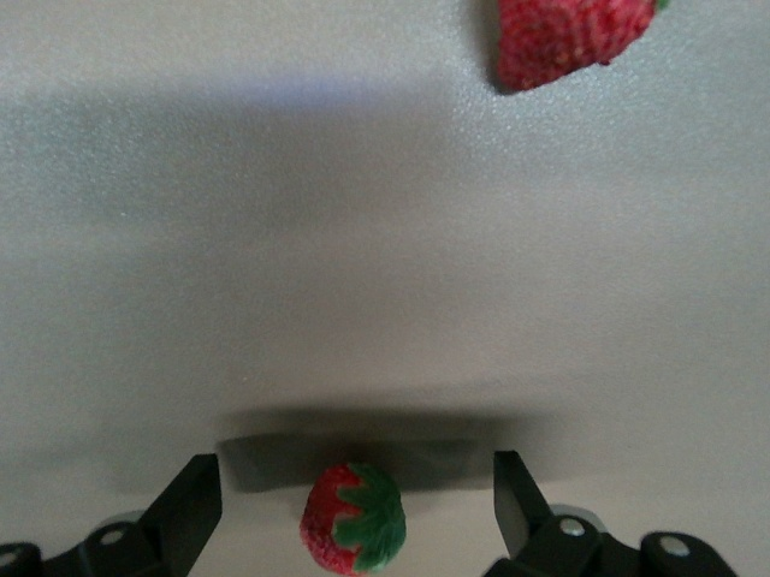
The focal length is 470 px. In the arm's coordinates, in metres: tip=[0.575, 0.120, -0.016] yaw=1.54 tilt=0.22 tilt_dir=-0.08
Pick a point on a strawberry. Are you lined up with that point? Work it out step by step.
Strawberry: at (354, 522)
Spot straight below the gripper: (357, 459)
Offset right in the image ≈ 0.002 m
Offset up in the image ≈ 0.005 m (as if seen from straight overhead; perspective puts the point's pixel below the landing spot)
Image right, in the arm's axes = (cos(yaw), sin(yaw)) = (cos(1.54), sin(1.54)) = (0.031, 1.000)
Image up, in the arm's axes = (-sin(yaw), cos(yaw)) = (-1.000, 0.031)
Move = offset right × image right + offset up × image up = 0.002 × (0.031, 1.000) + 0.005 × (-1.000, 0.031) = (-0.005, 0.002) m
New position = tip + move = (0.575, 0.120) + (-0.005, 0.002) = (0.570, 0.122) m
Length of the move = √((-0.005)² + 0.002²) = 0.005 m
Lined up (within 0.02 m)? 0.005 < 0.02, so yes
